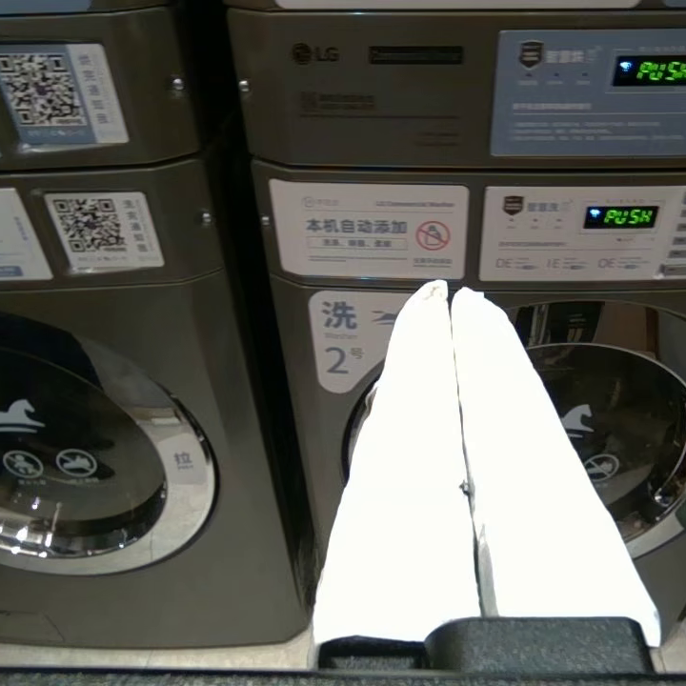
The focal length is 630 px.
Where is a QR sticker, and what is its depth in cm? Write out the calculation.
Pixel: (37, 79)
Edge pixels: (39, 52), (41, 126)
Apparent size = √((41 - 39)² + (126 - 52)²) = 74 px
Physical size ≈ 6.1 cm
Distance from the camera = focal length · physical size / apparent size = 630 · 6.1 / 74 = 51.9 cm
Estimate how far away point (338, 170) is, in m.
0.583
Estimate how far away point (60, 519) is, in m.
0.956
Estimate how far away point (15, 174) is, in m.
0.589
